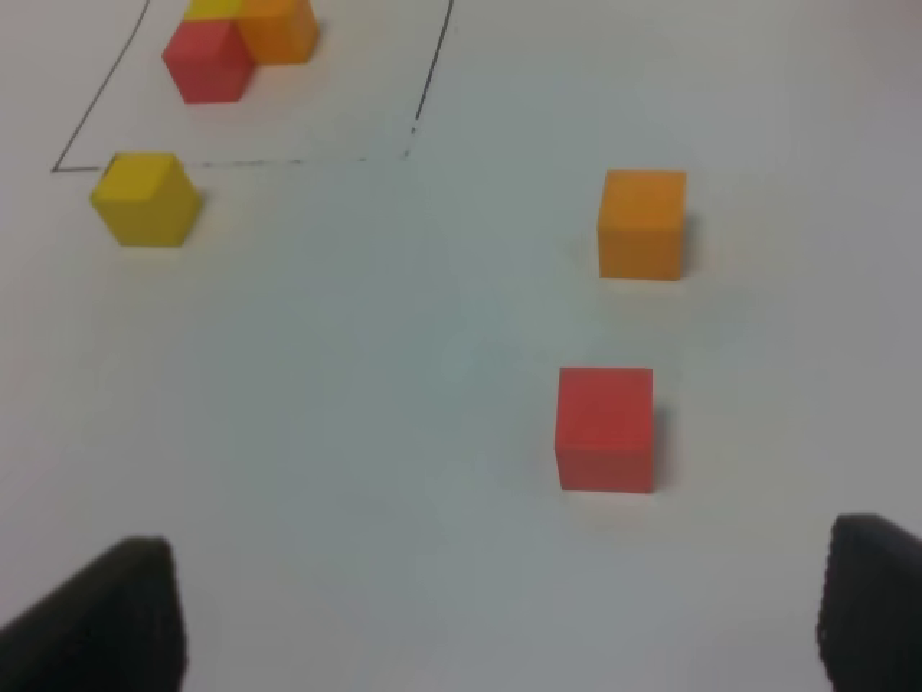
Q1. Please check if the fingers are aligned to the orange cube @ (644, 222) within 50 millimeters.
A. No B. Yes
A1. A

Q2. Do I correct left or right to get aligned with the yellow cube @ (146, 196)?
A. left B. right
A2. A

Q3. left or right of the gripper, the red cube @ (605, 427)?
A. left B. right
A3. B

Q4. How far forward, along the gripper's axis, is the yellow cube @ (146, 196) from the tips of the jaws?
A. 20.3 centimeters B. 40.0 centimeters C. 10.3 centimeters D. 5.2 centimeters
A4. B

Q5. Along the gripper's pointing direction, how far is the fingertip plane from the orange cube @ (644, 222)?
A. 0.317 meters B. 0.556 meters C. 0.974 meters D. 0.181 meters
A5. A

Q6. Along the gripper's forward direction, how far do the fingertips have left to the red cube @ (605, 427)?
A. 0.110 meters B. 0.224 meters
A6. B

